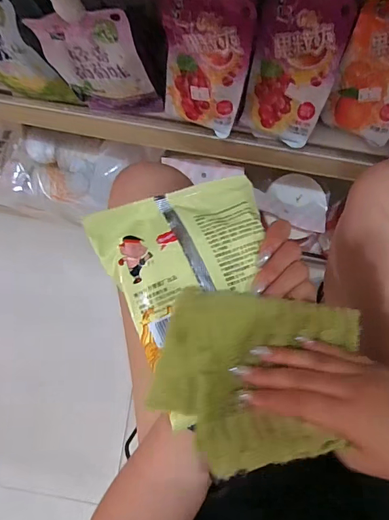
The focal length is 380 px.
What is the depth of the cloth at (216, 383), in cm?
27.3
